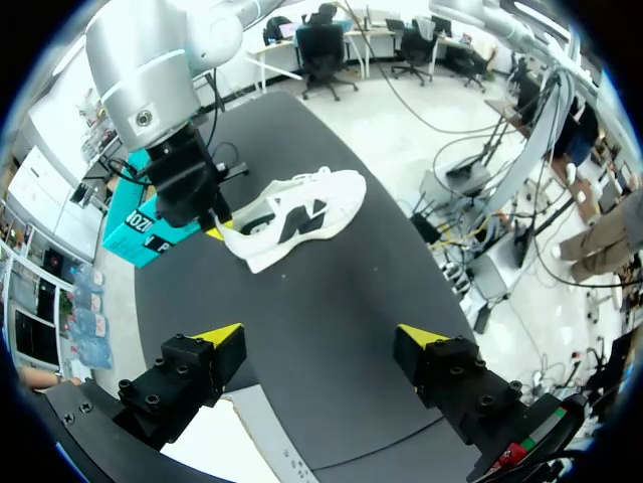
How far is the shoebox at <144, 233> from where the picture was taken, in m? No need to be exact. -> 0.37 m
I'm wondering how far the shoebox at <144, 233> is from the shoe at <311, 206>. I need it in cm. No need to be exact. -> 40 cm
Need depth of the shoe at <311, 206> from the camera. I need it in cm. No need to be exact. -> 34 cm
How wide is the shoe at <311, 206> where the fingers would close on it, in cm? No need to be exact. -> 12 cm
